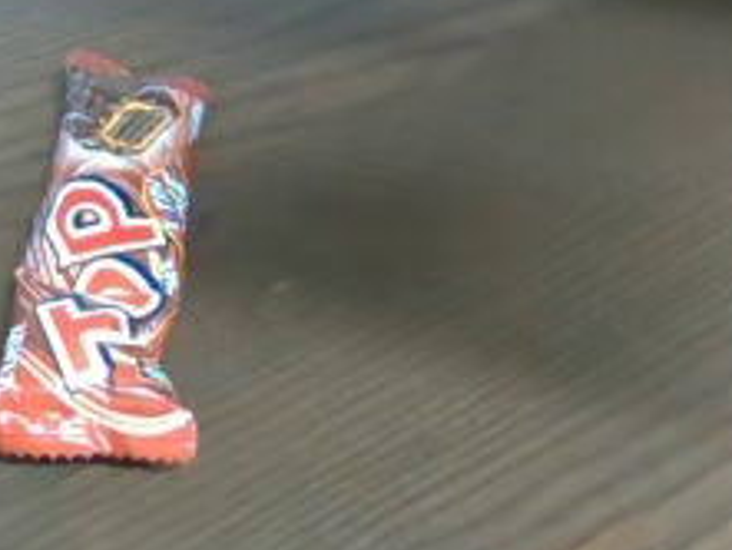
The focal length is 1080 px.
- depth reading for pixel x=428, y=226 (cm): 35.3
- pixel x=528, y=28 → pixel x=256, y=144 length (cm): 13.7
- farther from camera (pixel x=362, y=293 vs pixel x=528, y=28): pixel x=528, y=28
